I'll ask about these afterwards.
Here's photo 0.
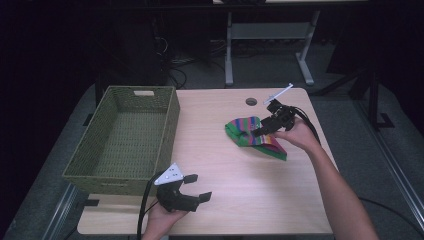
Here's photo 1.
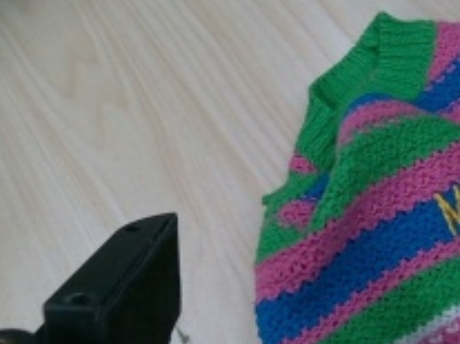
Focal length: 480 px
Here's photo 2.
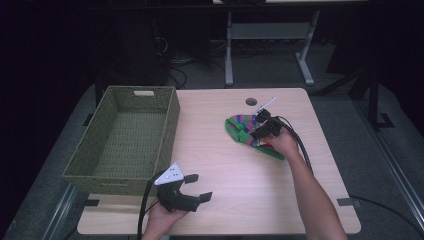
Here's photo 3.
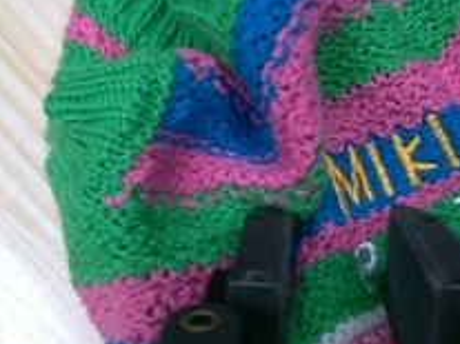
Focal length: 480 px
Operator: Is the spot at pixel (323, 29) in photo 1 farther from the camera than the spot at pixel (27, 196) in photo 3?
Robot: yes
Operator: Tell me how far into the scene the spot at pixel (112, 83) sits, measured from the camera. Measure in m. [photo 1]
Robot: 0.270 m
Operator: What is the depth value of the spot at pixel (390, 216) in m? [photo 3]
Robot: 0.088 m
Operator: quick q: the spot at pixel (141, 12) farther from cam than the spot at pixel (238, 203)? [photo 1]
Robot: yes
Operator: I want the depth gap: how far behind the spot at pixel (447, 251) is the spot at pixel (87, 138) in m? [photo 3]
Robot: 0.025 m
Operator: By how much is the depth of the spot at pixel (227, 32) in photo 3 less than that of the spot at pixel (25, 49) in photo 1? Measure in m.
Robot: 0.208 m
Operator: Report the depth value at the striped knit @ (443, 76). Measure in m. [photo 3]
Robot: 0.096 m
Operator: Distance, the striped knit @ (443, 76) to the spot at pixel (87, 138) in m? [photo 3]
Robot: 0.071 m
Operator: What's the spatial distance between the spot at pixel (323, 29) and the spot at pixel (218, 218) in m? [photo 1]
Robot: 0.106 m
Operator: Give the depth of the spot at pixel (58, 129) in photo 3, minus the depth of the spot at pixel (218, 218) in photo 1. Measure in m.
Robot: -0.113 m
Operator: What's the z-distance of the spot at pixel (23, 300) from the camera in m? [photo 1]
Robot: 0.234 m
